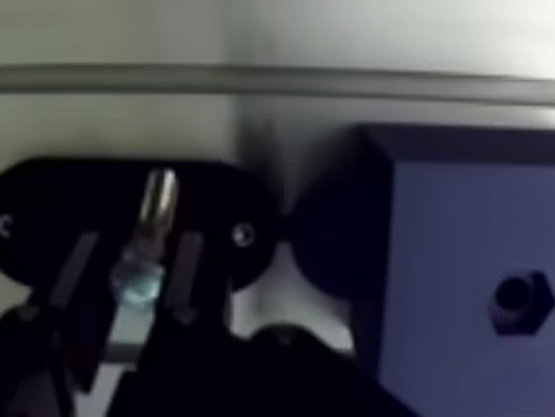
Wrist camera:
Question: the point at <61, 369> or the point at <450, 151> nearer to camera
Answer: the point at <61, 369>

Question: I need to know: is the point at <396, 227> over 14 centimeters from the camera? True or false?
Answer: true

Question: What's the distance to the point at <409, 73> from the camera position?
Answer: 25.0 centimeters

Question: please estimate depth for the point at <441, 22>
Answer: 24.0 centimeters

Question: Based on this photo, what's the distance between the point at <396, 227> and the point at <61, 369>?
Answer: 9.0 centimeters

Question: How far is the point at <12, 289> from where the picture was taken?
Answer: 26.1 centimeters

Question: What distance separates the point at <501, 306> from the camera?
Answer: 19.8 centimeters

Question: Distance between the point at <409, 73> and the point at <12, 289> please
Answer: 16.2 centimeters

